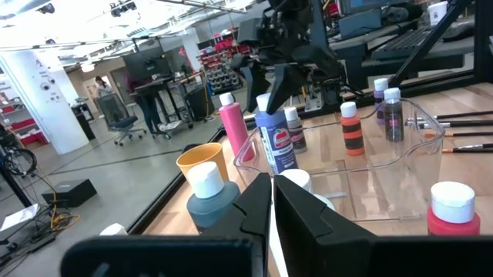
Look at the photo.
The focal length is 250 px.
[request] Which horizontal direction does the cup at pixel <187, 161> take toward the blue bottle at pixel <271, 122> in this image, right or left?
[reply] right
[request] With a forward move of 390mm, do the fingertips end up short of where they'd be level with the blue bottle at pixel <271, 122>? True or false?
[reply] False
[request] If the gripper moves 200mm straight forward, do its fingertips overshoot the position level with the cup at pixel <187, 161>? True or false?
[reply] False
